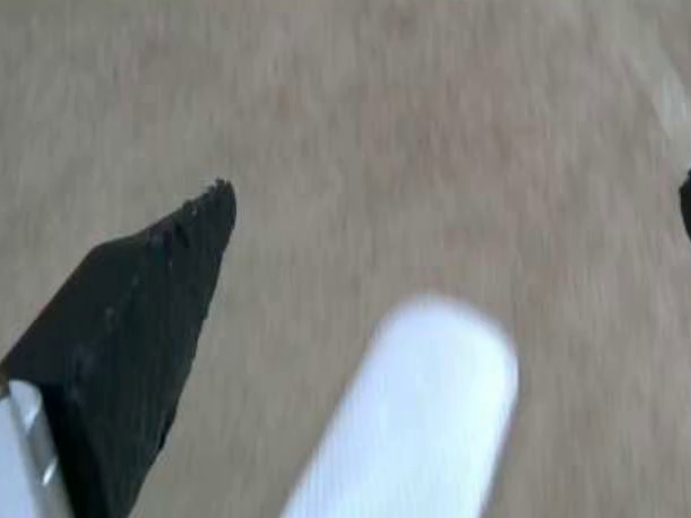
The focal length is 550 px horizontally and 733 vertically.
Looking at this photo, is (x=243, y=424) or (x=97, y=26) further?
(x=97, y=26)

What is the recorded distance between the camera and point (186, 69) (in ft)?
1.350

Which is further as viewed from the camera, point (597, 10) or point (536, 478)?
point (597, 10)

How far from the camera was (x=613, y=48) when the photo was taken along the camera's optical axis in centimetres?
44.6

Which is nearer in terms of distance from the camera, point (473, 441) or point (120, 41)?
point (473, 441)

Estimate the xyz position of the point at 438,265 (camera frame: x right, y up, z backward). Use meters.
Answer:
(0.058, -0.003, -0.337)

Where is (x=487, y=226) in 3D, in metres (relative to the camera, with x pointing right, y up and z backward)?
(0.093, 0.016, -0.351)

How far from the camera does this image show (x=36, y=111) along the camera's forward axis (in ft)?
1.268

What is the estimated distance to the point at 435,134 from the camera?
0.390 metres

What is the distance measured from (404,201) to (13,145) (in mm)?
248

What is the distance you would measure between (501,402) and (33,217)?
0.279 m

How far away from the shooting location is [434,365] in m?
0.289

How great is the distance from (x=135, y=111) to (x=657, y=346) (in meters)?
0.356

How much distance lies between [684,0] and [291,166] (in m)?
0.408

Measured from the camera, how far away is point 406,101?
405 mm

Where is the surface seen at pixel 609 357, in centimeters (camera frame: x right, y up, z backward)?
(15.4, -4.4, -30.8)

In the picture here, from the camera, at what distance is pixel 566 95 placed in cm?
41.6

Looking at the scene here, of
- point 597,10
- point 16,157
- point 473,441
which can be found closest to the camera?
point 473,441

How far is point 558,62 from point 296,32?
216 mm

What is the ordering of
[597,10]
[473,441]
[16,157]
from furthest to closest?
1. [597,10]
2. [16,157]
3. [473,441]

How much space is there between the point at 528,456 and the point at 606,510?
42 mm

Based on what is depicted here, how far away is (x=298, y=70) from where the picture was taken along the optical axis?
1.368 feet

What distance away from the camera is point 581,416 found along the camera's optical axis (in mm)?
291
